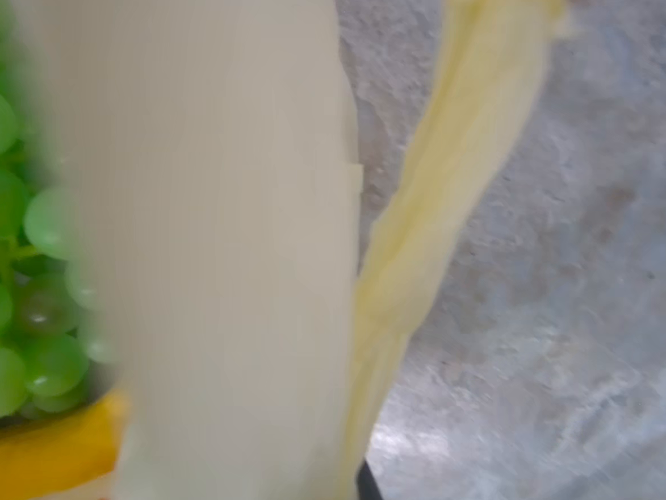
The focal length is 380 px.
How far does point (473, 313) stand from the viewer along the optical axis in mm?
125

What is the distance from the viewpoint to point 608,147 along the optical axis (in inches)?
4.44

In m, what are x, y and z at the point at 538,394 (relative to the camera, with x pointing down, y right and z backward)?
(0.044, 0.067, -0.125)

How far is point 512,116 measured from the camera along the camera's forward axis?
0.116 metres

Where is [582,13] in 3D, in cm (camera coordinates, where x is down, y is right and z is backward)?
(-6.2, 7.1, -11.0)

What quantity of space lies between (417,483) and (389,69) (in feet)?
0.433

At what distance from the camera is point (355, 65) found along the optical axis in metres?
0.122

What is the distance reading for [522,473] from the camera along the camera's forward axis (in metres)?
0.129

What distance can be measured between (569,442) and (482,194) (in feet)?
0.266

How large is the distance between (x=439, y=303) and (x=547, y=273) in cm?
3.4

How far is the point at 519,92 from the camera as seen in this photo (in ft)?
0.377

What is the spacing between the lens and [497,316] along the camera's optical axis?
0.124 m

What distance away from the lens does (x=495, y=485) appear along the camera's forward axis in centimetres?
13.1

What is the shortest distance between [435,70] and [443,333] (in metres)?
0.078
